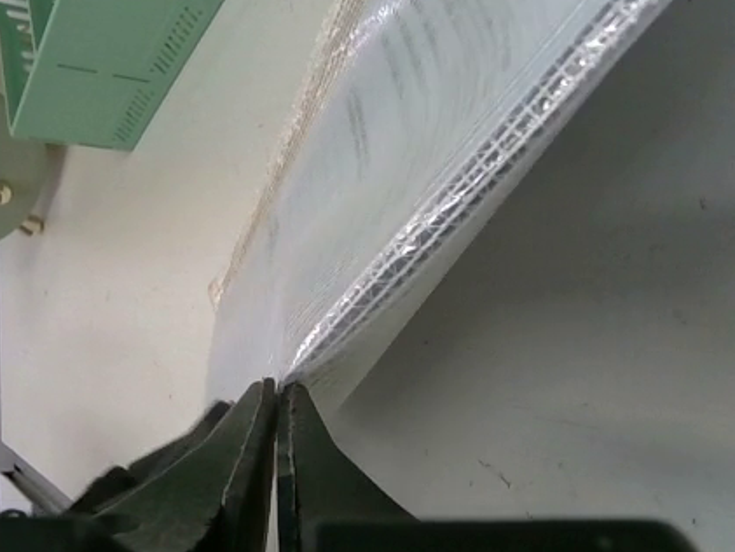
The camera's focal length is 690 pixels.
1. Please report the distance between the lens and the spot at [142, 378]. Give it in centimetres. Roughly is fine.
Around 50 centimetres.
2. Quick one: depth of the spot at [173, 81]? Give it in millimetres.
Approximately 466 millimetres.
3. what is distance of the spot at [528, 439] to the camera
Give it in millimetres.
236 millimetres from the camera.
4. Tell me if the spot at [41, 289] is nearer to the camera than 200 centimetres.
yes
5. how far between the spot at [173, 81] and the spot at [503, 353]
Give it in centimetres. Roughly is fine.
Somewhere around 33 centimetres.
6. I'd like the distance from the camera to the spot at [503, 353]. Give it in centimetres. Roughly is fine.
Estimated at 25 centimetres.
